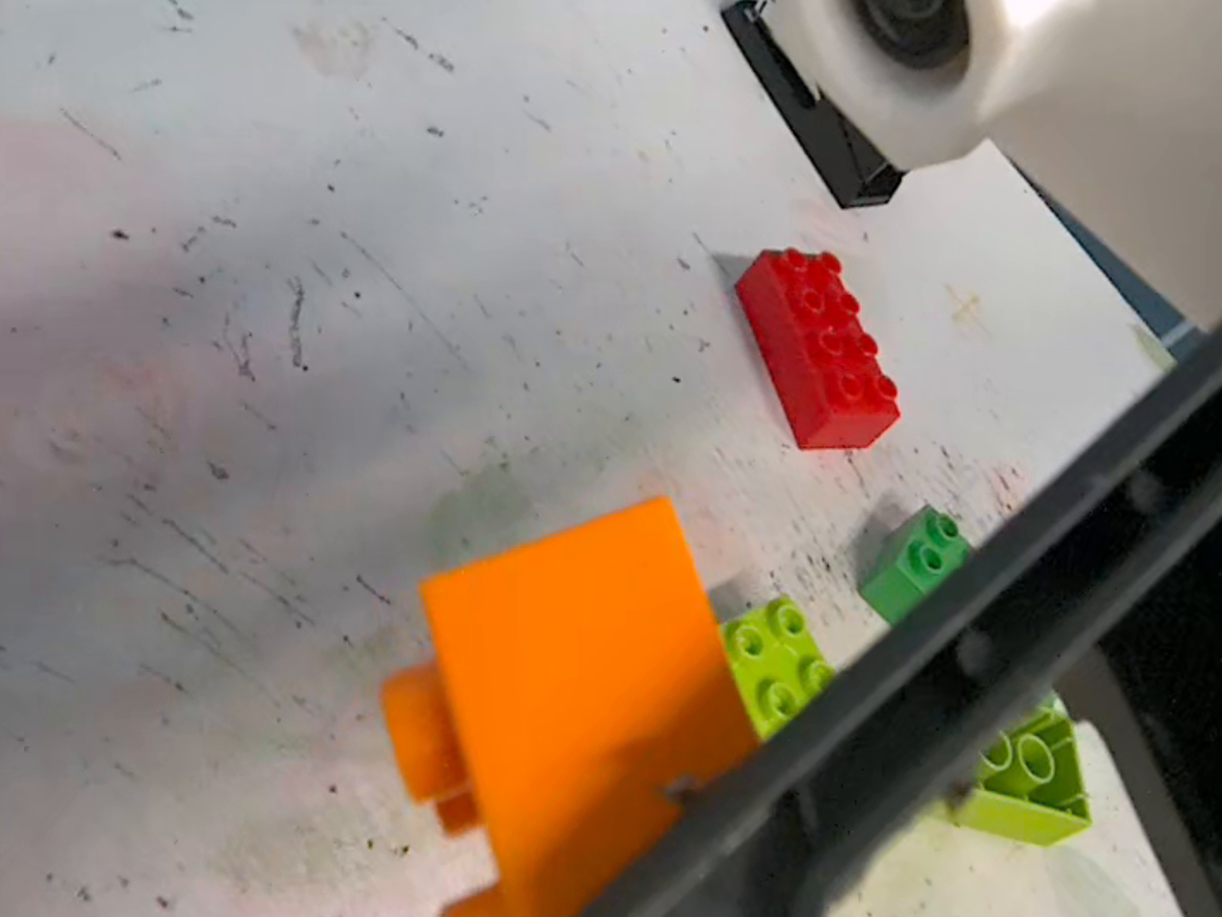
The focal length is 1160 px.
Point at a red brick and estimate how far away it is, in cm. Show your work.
Pixel: (816, 347)
Opposite edges: (774, 250), (861, 450)
Size in pixels = √((861 − 774)² + (450 − 250)²) = 218 px
Actual size ≈ 6.7 cm
Depth = focal length × actual size / size in pixels = 1160 × 6.7 / 218 = 35.7 cm
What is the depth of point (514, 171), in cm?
36.9
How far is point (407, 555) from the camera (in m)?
0.280
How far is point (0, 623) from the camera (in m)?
0.228
